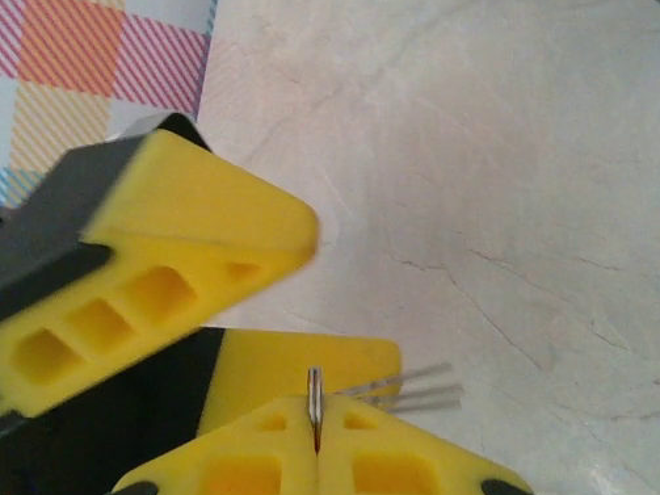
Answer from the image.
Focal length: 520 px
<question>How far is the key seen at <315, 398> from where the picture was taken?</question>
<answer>roughly 0.087 m</answer>
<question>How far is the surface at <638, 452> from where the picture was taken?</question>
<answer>roughly 0.163 m</answer>
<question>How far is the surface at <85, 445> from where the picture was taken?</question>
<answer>roughly 0.125 m</answer>
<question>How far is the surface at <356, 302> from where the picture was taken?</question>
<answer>roughly 0.283 m</answer>
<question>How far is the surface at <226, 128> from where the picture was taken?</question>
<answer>roughly 0.451 m</answer>
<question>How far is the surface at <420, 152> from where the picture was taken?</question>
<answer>roughly 0.248 m</answer>
